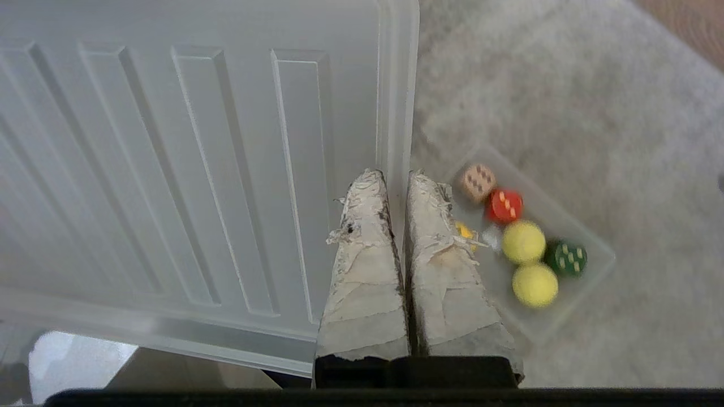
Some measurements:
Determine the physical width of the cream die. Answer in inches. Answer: approximately 2.1 inches
